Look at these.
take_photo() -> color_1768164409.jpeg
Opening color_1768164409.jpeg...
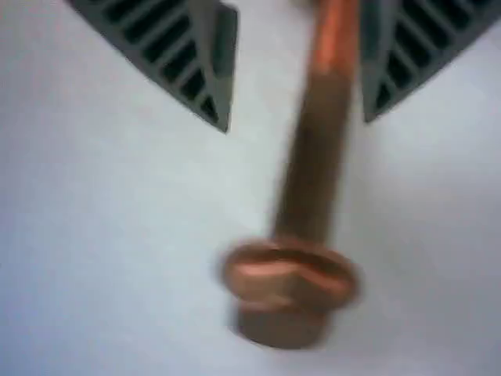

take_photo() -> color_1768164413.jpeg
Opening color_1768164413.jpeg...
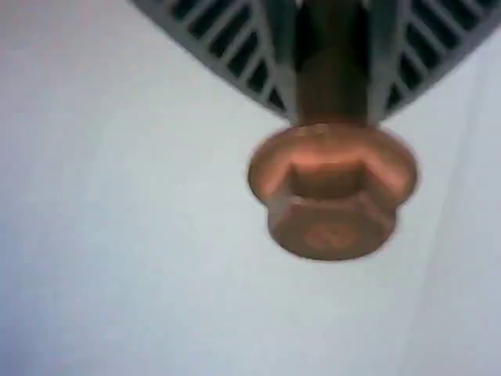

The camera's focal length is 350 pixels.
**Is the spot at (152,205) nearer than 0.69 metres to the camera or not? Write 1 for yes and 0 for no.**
1

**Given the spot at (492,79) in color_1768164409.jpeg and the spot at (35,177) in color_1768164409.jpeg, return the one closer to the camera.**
The spot at (492,79) in color_1768164409.jpeg is closer to the camera.

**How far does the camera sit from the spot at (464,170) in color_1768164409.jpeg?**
About 0.154 metres.

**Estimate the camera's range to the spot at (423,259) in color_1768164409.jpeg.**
Somewhere near 0.176 metres.

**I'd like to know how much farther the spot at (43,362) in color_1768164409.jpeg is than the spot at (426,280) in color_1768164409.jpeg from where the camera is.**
Roughly 0.033 metres farther from the camera.

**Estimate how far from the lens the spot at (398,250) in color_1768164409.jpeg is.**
0.174 metres, roughly.

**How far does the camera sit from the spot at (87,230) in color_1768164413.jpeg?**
Somewhere near 0.322 metres.

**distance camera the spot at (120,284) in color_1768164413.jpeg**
The spot at (120,284) in color_1768164413.jpeg sits about 0.306 metres away.

